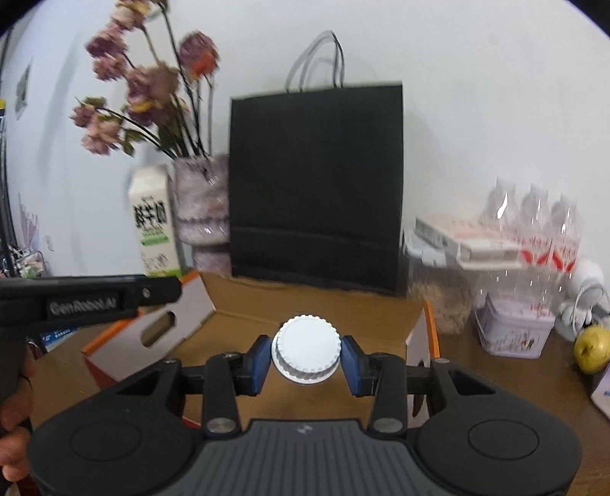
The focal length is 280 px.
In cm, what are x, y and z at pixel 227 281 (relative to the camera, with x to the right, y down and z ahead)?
(-11.2, 1.0, 39.4)

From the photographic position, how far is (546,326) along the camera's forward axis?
274mm

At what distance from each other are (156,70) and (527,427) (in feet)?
1.484

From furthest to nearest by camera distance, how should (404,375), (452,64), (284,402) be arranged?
1. (452,64)
2. (284,402)
3. (404,375)

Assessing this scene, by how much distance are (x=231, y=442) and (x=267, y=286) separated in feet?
1.073

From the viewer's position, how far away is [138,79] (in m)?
0.257

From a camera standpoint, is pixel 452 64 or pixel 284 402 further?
pixel 452 64

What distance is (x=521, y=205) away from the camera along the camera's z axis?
0.341 m

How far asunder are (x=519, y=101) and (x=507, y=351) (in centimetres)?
37.5

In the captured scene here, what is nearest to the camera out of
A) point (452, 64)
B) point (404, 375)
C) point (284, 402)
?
point (404, 375)

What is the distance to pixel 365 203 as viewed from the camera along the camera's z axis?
0.332 meters

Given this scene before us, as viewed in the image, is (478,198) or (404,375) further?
(478,198)

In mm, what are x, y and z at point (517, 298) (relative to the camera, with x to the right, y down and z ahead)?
(306, 34, 327)

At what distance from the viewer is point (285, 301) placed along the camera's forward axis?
376 mm

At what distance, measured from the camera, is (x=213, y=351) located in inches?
13.42

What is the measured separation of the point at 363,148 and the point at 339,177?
49 millimetres

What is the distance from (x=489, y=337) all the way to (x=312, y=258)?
0.883 ft

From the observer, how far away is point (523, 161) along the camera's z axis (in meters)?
0.317

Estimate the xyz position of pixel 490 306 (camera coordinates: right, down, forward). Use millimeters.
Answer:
(250, 43, 324)

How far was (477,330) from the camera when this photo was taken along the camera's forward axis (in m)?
0.353

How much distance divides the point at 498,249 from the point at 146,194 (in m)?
0.506

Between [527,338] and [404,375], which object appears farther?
[527,338]

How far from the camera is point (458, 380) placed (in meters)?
0.077
